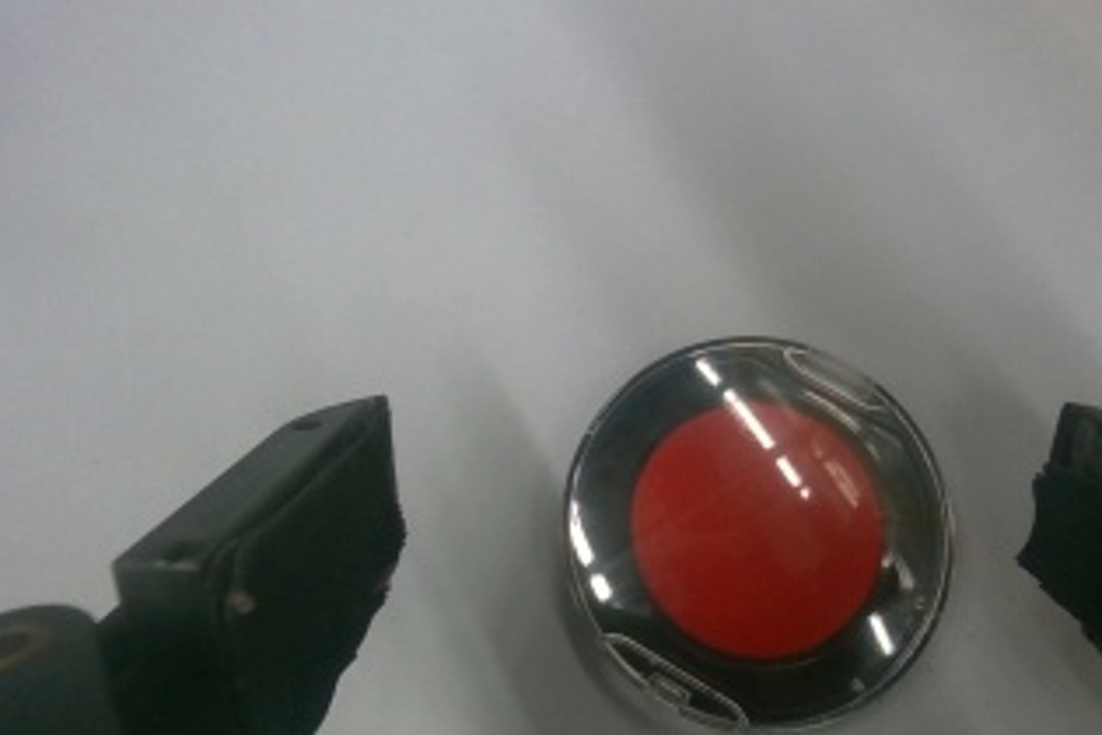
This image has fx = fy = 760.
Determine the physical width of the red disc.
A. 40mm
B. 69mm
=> A
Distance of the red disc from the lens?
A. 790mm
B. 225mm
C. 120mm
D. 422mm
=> C
